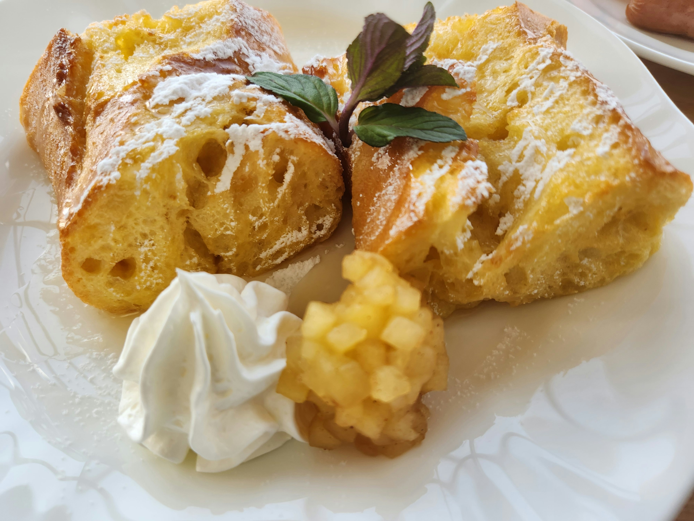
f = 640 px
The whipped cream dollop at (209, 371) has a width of 1.9 inches.
